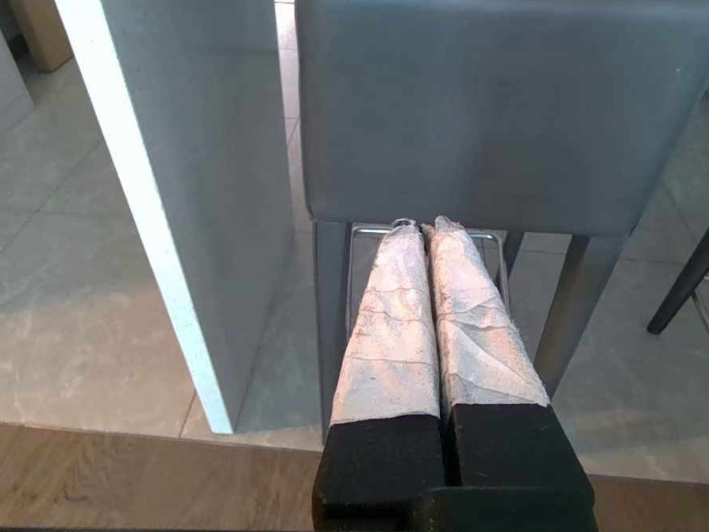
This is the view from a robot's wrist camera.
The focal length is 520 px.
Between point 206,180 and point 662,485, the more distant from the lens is point 662,485.
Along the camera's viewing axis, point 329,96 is 46.5 centimetres out.
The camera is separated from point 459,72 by 44.1 centimetres.
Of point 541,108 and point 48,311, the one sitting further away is point 48,311.
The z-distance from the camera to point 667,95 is 43.8 centimetres.
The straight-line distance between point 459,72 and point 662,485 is 82.9 centimetres.
